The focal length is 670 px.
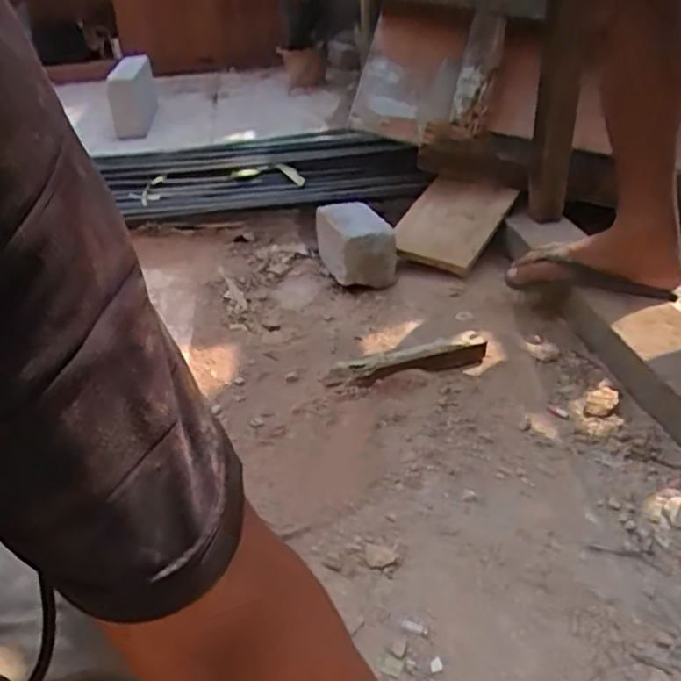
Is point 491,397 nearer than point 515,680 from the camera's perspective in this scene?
No

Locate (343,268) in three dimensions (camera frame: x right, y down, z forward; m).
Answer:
(0.005, -0.118, 1.111)

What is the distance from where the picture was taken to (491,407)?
2.884 ft

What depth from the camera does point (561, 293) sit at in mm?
1025

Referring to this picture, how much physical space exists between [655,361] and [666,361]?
0.020 meters

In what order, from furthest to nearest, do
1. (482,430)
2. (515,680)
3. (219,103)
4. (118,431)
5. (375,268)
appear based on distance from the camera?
1. (219,103)
2. (375,268)
3. (482,430)
4. (515,680)
5. (118,431)

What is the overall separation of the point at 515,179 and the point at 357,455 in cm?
60.2

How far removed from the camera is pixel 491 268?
45.64 inches

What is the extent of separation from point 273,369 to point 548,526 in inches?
17.88

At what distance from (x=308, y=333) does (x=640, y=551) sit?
1.811 feet

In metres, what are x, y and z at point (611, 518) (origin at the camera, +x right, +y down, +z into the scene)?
(0.284, 0.186, 0.705)

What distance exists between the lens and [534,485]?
746 millimetres

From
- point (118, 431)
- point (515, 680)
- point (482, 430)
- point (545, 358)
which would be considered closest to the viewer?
point (118, 431)

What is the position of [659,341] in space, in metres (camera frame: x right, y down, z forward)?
(0.420, 0.002, 0.885)

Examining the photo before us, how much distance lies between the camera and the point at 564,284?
3.360ft

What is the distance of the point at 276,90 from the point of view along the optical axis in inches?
87.57

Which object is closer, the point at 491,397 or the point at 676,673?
the point at 676,673

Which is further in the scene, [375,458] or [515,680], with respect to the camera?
[375,458]

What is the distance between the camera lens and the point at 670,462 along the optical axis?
0.764 meters

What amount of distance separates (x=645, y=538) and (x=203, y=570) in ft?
1.920

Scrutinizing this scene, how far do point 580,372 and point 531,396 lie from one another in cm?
9.1

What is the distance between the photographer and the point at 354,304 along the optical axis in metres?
1.101

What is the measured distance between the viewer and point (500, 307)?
1097 millimetres
